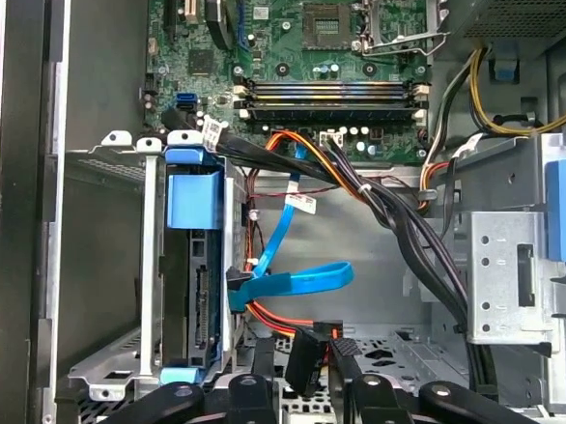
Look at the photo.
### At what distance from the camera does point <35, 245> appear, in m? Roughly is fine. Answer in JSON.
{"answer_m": 0.17}

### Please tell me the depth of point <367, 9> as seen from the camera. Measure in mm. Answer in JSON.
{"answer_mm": 325}

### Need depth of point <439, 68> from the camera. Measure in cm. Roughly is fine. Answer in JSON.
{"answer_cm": 34}

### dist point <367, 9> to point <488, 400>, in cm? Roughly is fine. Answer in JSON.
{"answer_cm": 32}

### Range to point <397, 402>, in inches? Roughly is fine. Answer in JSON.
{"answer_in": 4}

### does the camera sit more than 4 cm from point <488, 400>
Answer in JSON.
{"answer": true}

